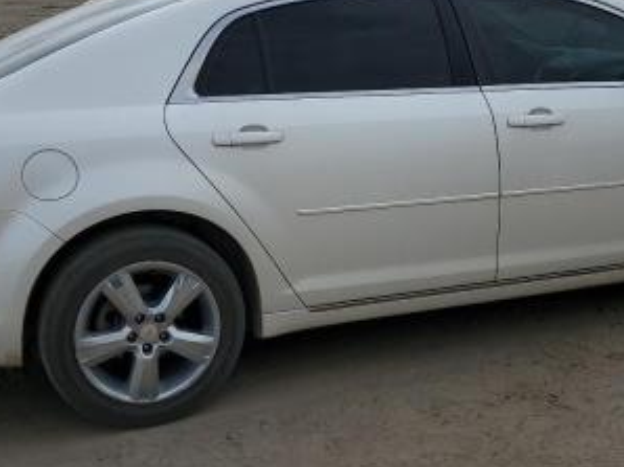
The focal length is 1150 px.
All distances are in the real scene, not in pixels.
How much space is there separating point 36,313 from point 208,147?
0.83m

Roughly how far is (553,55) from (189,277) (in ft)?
5.88

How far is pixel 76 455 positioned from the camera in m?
3.98

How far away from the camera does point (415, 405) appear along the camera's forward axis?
4253mm

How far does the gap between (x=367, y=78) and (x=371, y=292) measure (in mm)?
816

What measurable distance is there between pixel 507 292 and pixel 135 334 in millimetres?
1532

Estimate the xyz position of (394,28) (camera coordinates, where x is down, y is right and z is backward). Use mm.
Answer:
(-804, 324, -4483)

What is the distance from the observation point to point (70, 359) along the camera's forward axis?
3.97 meters

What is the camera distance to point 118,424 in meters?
4.10

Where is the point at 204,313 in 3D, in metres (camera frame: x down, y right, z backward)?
(0.28, -0.39, -4.15)

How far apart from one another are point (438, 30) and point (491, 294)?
3.52ft

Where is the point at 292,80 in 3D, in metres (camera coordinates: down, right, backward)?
(-0.57, -0.07, -4.28)

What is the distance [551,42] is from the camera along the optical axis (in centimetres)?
472

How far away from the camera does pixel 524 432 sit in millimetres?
3994

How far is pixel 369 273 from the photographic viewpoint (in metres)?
4.36

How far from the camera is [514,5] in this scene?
469 centimetres

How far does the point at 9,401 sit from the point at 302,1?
1906mm

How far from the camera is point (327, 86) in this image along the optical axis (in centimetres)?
431
